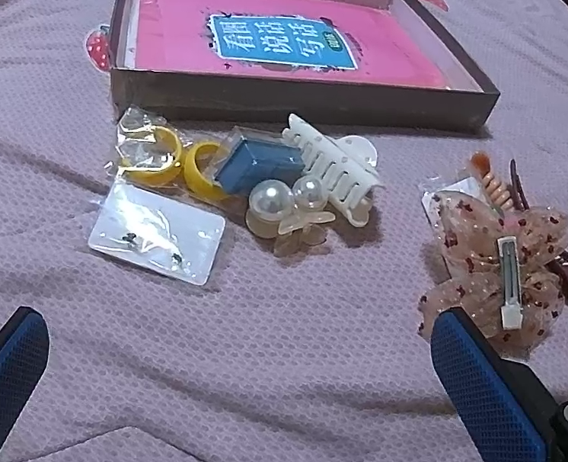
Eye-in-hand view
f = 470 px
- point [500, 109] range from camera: 0.41 m
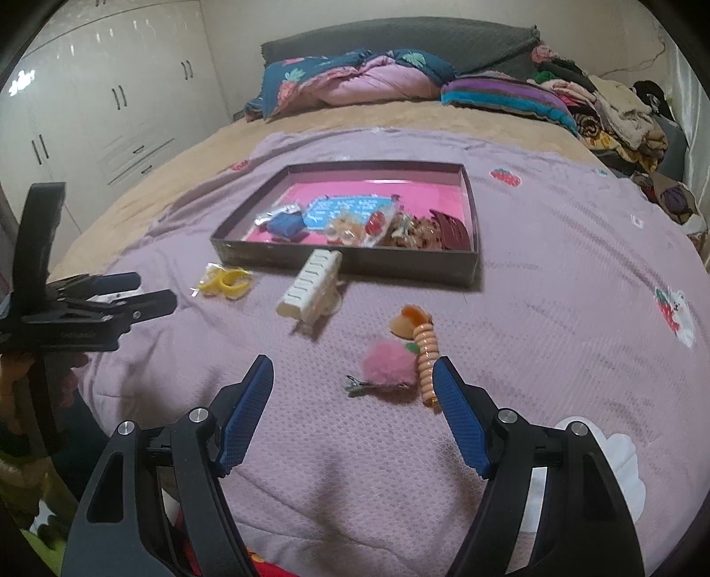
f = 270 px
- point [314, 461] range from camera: 0.16 m
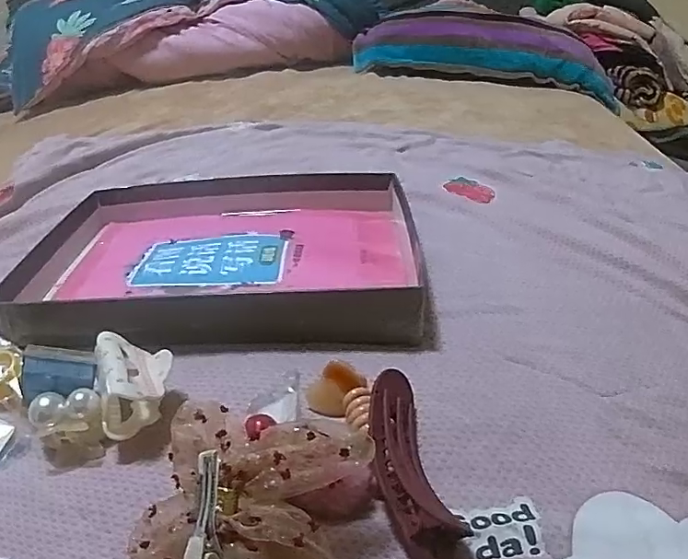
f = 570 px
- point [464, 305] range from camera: 0.40 m
